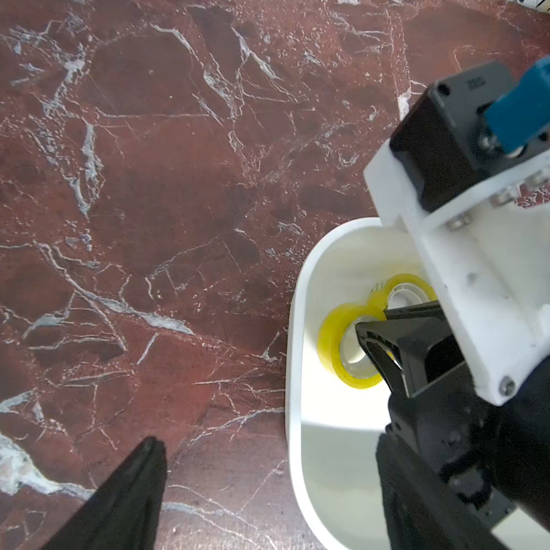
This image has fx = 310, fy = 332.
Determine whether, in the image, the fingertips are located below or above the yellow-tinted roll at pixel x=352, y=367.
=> below
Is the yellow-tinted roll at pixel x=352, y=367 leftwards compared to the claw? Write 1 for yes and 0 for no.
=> 0
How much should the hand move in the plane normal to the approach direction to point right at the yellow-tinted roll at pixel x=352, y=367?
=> right by 2.1in and down by 2.3in
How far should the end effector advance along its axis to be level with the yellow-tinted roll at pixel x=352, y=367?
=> 3.7in
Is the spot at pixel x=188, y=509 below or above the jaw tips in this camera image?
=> below
